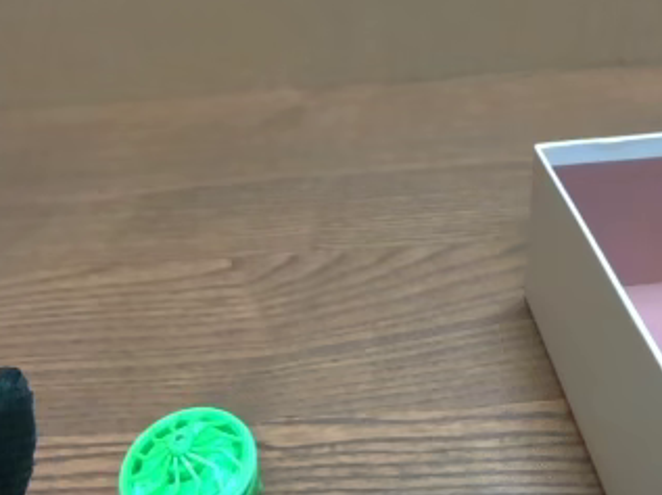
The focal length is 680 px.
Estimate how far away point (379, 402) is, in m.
0.301
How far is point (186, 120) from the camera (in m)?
0.559
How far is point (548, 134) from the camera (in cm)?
50.2
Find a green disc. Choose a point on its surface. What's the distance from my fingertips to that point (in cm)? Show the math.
Where the fingertips would meet: at (361, 403), depth ≈ 9.5 cm
Green disc: at (191, 460), depth ≈ 25.1 cm
Ahead = object depth − fingertip depth = 25.1 − 9.5 = 15.6 cm
Right of the fingertips ≈ -6.5 cm
Down from the fingertips ≈ 7.7 cm
Straight-line distance = √(ahead² + right² + down²) = √(15.6² + (-6.5)² + 7.7²) = 18.6 cm
